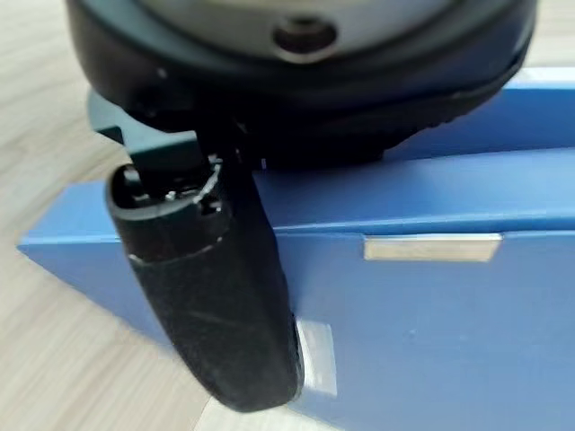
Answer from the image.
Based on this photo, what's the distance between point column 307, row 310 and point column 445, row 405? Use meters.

0.105

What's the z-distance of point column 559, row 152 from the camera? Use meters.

0.084

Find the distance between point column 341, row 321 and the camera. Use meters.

0.107

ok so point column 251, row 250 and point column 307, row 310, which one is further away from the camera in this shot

point column 307, row 310

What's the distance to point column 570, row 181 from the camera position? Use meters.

0.077

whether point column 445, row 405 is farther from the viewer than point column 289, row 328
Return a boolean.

true

